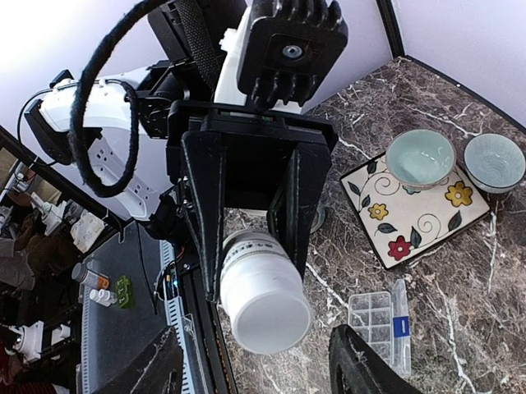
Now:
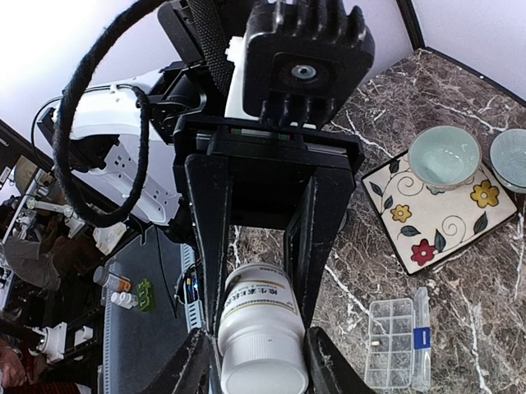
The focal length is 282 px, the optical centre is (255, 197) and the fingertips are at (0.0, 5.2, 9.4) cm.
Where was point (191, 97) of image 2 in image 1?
[175, 93]
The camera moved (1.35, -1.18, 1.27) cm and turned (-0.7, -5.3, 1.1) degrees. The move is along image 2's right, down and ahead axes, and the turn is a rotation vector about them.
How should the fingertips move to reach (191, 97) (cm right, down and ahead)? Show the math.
Same point in image 1: (175, 93)
Lens distortion: small
With the camera's turn undone = (175, 93) rotated by (0.7, 5.3, -1.1) degrees = (200, 93)
Parallax in x = 200 - 191 = 9 px, too small to triangulate
Depth: about 21.3 cm
Right of the camera: about -5.2 cm
Down from the camera: about -8.1 cm
From the fingertips = (right, down, depth) - fingertips = (-5.2, -8.1, 21.3) - (0.0, 5.2, 9.4) = (-5.2, -13.3, 11.9) cm
Between the fingers? no
